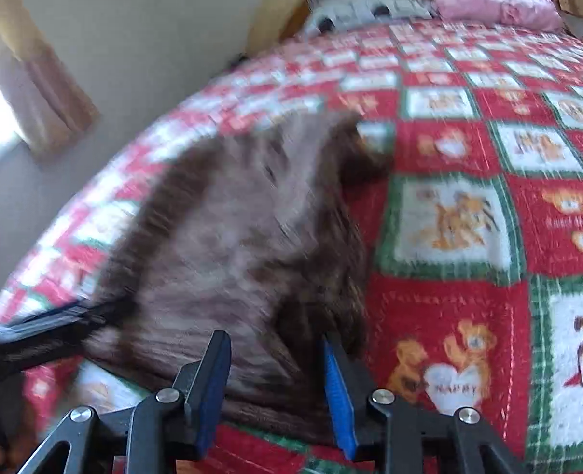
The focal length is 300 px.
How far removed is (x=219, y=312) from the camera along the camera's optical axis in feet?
0.470

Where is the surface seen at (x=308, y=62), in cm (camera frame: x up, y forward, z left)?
(45.0, 66.6, -4.9)

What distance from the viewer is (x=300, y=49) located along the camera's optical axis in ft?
2.963

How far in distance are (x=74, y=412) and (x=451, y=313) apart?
15.2 cm

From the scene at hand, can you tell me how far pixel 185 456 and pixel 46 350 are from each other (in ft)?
0.375

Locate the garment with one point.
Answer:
(241, 239)

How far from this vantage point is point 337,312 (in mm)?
121

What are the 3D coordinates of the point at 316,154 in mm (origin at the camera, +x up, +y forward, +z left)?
(48, 168, -15)

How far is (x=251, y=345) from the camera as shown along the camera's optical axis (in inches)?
4.80

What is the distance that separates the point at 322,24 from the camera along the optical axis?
111.5cm

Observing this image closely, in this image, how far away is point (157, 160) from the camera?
1.486 ft

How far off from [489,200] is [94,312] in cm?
25.9

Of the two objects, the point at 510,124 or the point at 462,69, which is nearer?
the point at 510,124

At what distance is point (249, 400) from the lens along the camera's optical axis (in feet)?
0.393

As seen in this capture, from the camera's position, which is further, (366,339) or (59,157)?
(59,157)

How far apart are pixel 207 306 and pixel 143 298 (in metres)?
0.061

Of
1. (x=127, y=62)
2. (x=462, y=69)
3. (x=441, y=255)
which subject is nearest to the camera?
(x=441, y=255)

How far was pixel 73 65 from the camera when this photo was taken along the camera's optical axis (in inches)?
40.46
